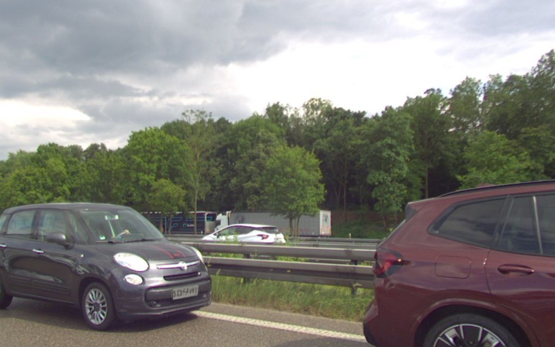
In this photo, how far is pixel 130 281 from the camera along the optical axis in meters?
6.31

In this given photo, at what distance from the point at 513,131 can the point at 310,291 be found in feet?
240

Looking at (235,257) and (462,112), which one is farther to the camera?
(462,112)

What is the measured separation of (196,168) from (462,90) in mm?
34890

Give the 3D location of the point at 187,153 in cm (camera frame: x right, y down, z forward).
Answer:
(-966, -203, 5537)

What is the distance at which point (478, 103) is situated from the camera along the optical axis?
65624 millimetres

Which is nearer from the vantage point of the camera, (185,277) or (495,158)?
(185,277)

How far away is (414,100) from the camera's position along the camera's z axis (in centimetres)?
7302

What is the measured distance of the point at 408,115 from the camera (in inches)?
2637

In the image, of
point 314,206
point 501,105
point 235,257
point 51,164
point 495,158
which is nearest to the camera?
point 235,257

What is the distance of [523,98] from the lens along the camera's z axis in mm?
74776

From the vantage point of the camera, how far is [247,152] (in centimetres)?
7482

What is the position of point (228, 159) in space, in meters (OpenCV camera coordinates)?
(-7.53, -2.07, 78.84)

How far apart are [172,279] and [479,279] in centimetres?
379

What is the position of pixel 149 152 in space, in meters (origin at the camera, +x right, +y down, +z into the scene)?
(-13.94, -2.26, 55.61)

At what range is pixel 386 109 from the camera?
82.1 m

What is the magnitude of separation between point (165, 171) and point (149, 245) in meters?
47.4

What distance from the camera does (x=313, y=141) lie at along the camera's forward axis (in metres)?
81.6

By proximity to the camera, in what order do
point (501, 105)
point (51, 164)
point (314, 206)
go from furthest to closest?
point (501, 105) → point (51, 164) → point (314, 206)

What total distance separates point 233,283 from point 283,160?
3624cm

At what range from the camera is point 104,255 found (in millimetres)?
6338

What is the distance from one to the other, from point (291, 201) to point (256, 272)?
118 feet

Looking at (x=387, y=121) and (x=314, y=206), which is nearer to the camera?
(x=314, y=206)
